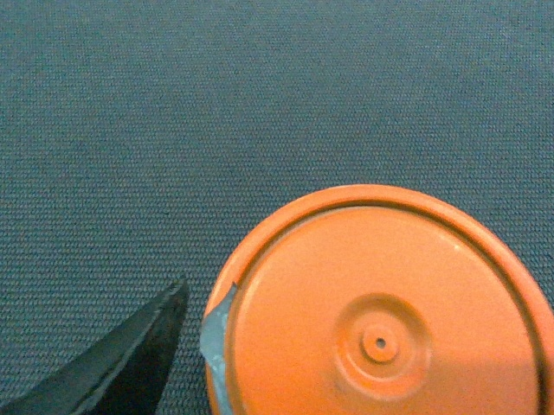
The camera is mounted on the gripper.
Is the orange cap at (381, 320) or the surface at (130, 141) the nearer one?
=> The orange cap at (381, 320).
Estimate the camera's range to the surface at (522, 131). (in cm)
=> 15.7 cm.
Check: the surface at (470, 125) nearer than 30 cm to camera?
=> Yes
